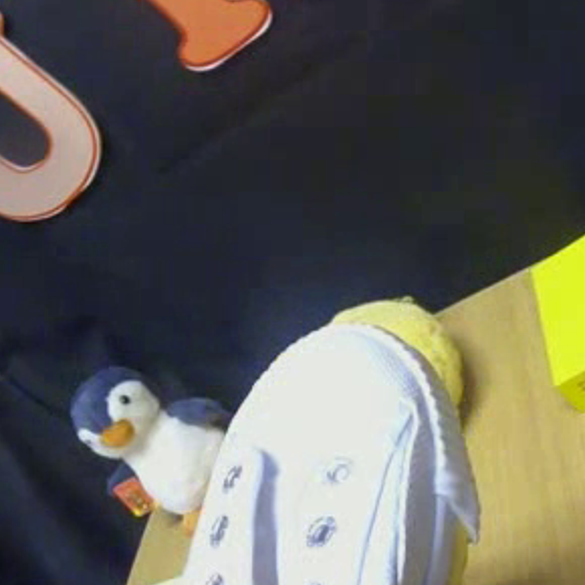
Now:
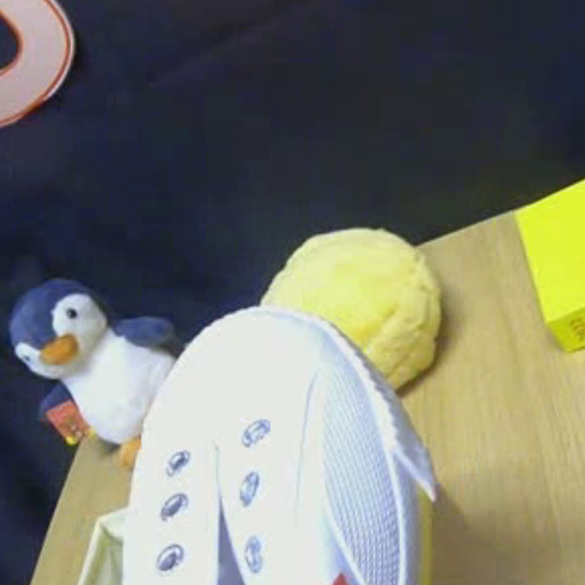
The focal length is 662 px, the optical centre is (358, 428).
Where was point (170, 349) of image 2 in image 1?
[219, 424]
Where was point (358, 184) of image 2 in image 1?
[380, 254]
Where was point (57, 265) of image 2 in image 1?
[120, 342]
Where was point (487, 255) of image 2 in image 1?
[504, 316]
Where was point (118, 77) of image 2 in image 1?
[144, 164]
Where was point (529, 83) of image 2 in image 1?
[535, 132]
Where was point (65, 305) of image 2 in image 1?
[118, 392]
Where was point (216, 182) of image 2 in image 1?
[255, 257]
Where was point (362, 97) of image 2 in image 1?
[376, 164]
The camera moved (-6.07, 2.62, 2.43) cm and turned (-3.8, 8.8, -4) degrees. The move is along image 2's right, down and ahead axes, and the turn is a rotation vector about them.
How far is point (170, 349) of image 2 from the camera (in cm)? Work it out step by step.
In image 1: (219, 424)
Lens distortion: too large to triangulate
Estimated depth ~ 64.9 cm
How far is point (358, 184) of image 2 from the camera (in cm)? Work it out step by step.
In image 1: (380, 254)
Lens distortion: too large to triangulate
Estimated depth ~ 72.0 cm
